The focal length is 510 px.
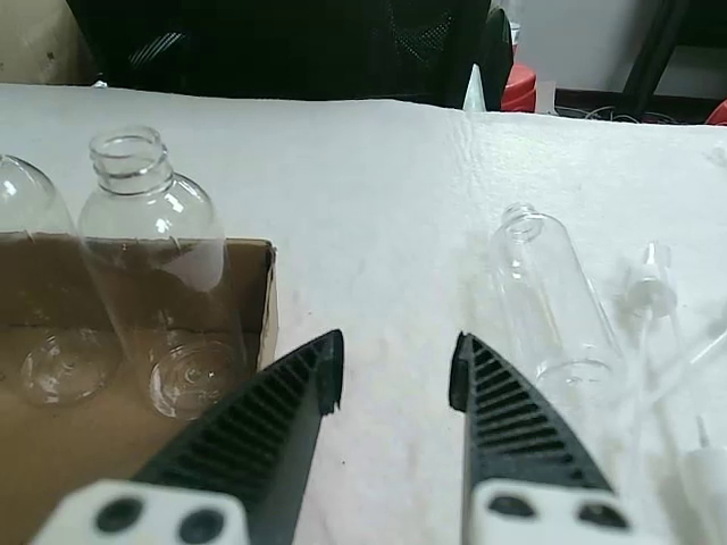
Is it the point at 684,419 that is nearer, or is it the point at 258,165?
the point at 684,419

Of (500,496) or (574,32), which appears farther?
(574,32)

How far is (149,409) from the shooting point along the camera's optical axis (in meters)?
0.212

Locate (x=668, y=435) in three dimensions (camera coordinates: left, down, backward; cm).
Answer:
(-12.7, 7.0, -22.1)

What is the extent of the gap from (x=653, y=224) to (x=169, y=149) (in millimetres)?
326

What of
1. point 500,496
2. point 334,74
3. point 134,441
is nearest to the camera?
point 500,496

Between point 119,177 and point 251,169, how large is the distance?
0.196m

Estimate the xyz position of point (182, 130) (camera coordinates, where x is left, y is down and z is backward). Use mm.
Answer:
(139, -104, -374)

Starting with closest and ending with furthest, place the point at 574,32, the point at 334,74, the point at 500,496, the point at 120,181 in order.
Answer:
the point at 500,496, the point at 120,181, the point at 334,74, the point at 574,32

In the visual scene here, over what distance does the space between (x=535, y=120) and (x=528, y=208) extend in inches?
5.13

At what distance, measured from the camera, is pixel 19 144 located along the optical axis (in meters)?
0.341

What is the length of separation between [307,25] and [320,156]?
0.236 m

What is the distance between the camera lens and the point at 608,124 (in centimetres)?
43.1

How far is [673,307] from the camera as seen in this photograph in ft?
0.909

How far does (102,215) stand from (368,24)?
0.459 metres

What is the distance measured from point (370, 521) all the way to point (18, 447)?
13.7 centimetres

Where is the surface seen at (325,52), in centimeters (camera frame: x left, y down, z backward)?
(5.1, -23.6, -55.0)

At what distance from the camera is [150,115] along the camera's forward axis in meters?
0.386

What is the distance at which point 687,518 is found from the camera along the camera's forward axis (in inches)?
7.69

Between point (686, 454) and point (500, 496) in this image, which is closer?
point (500, 496)

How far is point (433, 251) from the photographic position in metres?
0.297

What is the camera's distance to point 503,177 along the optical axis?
1.184 ft

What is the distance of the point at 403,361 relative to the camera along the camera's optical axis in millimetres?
238
